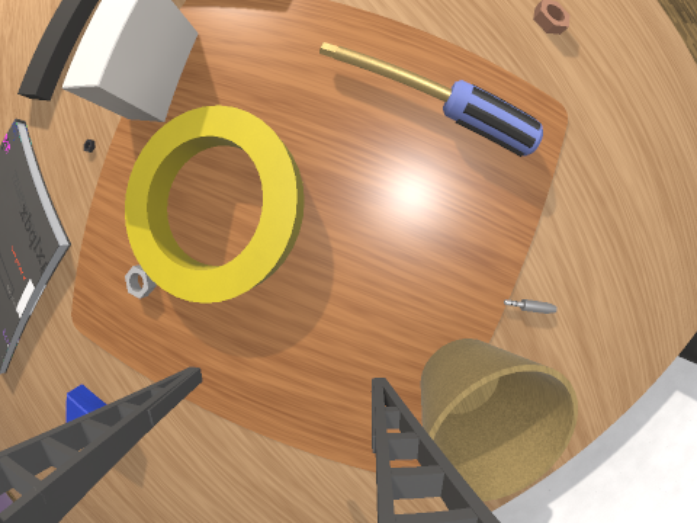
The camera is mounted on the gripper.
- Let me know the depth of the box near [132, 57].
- 0.132 m.
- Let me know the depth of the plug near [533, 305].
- 0.186 m.
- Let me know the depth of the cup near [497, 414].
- 0.180 m.
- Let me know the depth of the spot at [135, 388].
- 0.209 m.
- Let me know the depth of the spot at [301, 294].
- 0.196 m.
